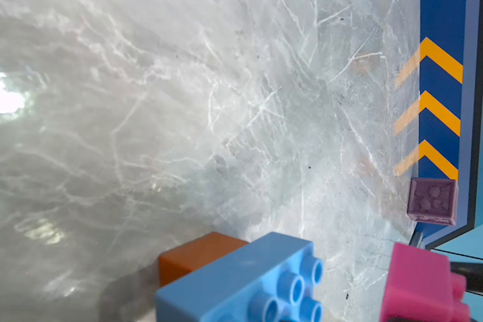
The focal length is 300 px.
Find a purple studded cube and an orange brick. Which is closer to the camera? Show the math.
Purple studded cube: at (432, 199), depth ≈ 44.8 cm
Orange brick: at (215, 245), depth ≈ 11.9 cm
Comparison: 11.9 < 44.8
Answer: orange brick
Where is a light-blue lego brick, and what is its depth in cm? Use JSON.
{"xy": [221, 309], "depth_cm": 7.8}
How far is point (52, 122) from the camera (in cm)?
8.1
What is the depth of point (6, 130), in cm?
7.3
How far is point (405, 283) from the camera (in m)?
0.11
